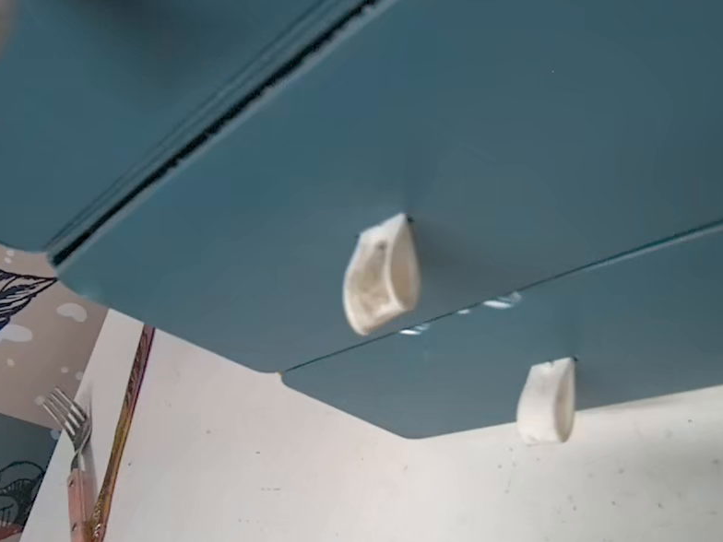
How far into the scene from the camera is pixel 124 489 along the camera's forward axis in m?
0.449

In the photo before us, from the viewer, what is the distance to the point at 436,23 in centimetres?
9.5

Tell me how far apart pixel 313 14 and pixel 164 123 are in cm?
3.9

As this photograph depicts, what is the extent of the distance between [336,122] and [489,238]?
0.042m

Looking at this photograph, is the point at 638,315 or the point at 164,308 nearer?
the point at 638,315

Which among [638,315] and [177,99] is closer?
[177,99]

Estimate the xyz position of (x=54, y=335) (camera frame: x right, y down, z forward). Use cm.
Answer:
(-31.2, 6.6, 68.7)

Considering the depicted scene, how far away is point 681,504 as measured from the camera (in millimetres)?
169

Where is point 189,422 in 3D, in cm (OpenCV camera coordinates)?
(-11.0, 9.5, 41.9)

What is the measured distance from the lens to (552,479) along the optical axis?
204 mm

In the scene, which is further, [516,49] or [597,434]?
[597,434]

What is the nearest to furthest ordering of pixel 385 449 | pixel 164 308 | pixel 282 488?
pixel 164 308 < pixel 385 449 < pixel 282 488

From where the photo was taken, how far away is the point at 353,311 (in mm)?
126

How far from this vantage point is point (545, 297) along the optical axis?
0.150 m

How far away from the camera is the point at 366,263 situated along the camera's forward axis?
0.129m

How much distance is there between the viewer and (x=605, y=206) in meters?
0.120

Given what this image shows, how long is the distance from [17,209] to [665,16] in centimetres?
13.9

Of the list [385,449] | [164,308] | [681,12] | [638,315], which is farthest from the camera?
[385,449]

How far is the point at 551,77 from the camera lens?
0.324 ft

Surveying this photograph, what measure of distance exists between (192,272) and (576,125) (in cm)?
10.1

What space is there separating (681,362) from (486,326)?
2.27 inches

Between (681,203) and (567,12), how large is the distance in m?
0.047

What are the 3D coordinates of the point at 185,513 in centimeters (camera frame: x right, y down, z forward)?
(-10.2, 13.6, 37.2)
